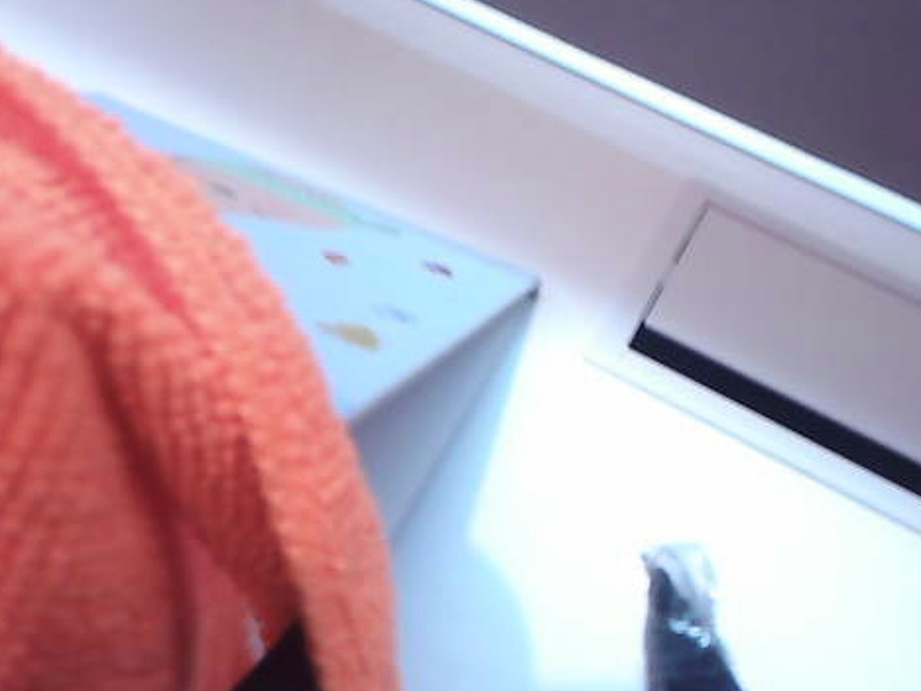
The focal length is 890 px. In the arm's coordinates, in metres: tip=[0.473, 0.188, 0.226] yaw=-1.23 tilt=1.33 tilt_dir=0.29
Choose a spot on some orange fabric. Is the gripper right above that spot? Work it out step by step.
Orange fabric: at (205, 408)
Spot straight below the gripper: below the picture
Error right in the picture ~ -0.034 m
Error up in the picture ~ 0.011 m
Picture right, in the arm's axes = (cos(yaw), sin(yaw)) = (cos(-1.23), sin(-1.23)) = (0.334, -0.942)
Picture up, in the arm's axes = (-sin(yaw), cos(yaw)) = (0.942, 0.334)
Move = error right * picture right + error up * picture up = -0.034 * (0.334, -0.942) + 0.011 * (0.942, 0.334) = (-0.001, 0.036) m
Goal = tip + move = (0.473, 0.188) + (-0.001, 0.036) = (0.472, 0.224) m
Length of the move = sqrt((-0.001)**2 + 0.036**2) = 0.036 m
Lined up (within 0.02 m)? 0.036 >= 0.02, so no
